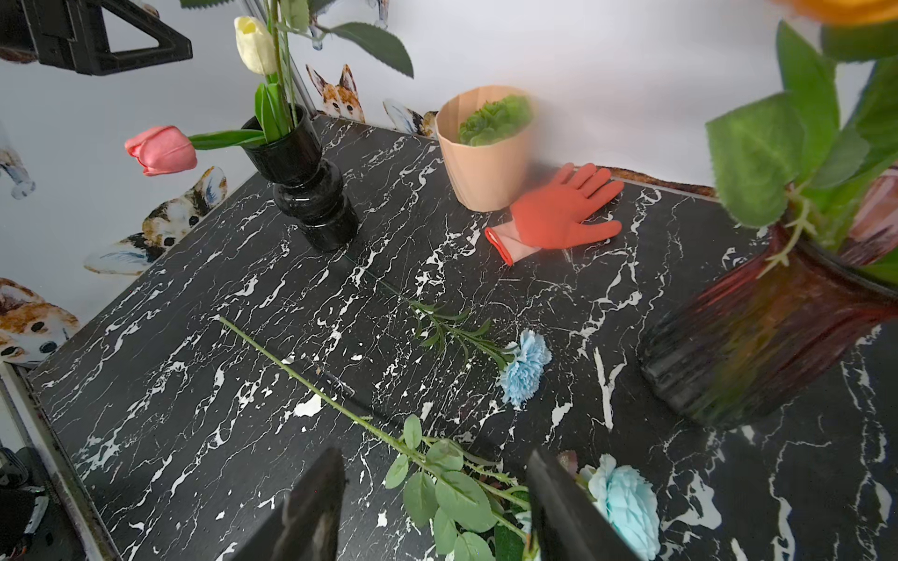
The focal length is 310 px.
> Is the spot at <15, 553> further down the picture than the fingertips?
Yes.
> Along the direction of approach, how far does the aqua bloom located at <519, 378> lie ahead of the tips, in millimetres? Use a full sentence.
The approach depth from the fingertips to the aqua bloom located at <519, 378> is about 171 mm.
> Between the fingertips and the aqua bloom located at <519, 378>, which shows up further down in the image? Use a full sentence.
In the image, the fingertips appear further down.
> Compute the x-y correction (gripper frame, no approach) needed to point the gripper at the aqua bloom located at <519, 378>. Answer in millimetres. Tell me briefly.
Shift 78 mm to the right and 124 mm down.
